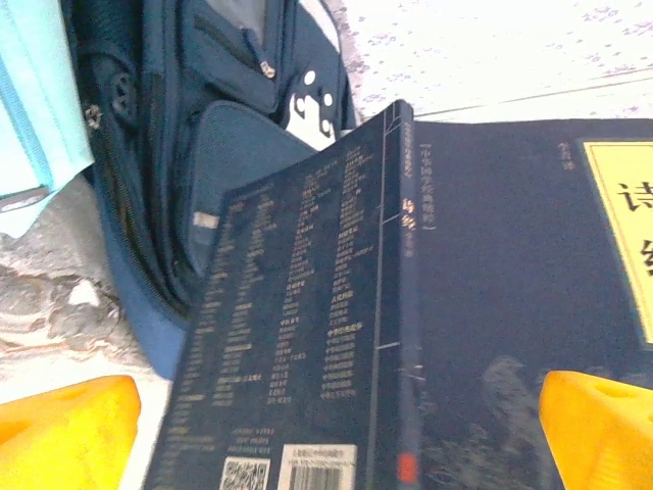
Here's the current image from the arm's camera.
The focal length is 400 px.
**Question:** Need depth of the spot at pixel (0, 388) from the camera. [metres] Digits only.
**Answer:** 0.221

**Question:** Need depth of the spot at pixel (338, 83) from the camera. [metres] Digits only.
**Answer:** 0.525

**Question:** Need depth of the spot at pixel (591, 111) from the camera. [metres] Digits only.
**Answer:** 0.759

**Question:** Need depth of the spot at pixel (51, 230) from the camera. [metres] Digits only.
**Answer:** 0.250

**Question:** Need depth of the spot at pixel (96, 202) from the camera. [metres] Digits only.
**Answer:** 0.279

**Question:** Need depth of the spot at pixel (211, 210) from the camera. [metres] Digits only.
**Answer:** 0.306

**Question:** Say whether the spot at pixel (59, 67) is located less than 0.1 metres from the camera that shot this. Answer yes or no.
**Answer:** no

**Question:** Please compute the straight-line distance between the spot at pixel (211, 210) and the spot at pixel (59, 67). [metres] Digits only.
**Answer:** 0.130

